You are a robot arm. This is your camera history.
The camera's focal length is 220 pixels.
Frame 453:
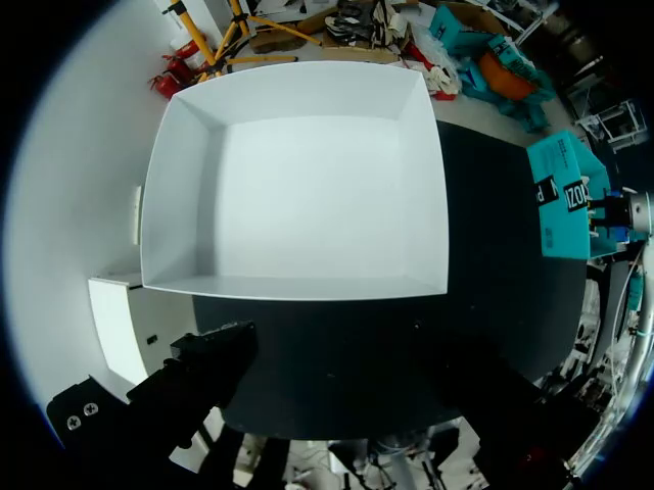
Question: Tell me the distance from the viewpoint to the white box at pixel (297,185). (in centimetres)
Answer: ~34.3 cm

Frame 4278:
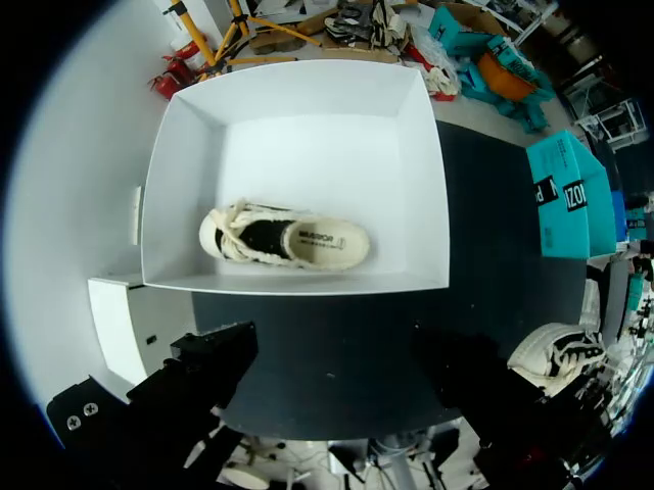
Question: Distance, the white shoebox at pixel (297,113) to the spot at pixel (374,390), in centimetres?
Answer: ~53.7 cm

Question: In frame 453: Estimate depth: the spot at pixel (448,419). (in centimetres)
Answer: ~35.1 cm

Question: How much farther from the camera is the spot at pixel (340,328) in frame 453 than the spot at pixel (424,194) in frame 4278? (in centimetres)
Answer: 8.8 cm

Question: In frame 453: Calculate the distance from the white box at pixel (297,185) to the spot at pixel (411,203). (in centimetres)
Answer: ~18.4 cm

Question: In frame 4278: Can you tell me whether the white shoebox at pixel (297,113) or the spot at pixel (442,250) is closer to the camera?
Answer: The spot at pixel (442,250)

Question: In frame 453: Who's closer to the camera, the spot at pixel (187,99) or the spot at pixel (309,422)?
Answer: The spot at pixel (187,99)

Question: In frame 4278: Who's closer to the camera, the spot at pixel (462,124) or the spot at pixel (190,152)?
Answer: The spot at pixel (190,152)

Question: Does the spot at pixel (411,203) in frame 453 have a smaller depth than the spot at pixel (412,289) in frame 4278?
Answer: Nope

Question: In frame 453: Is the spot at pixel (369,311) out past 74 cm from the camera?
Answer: Nope

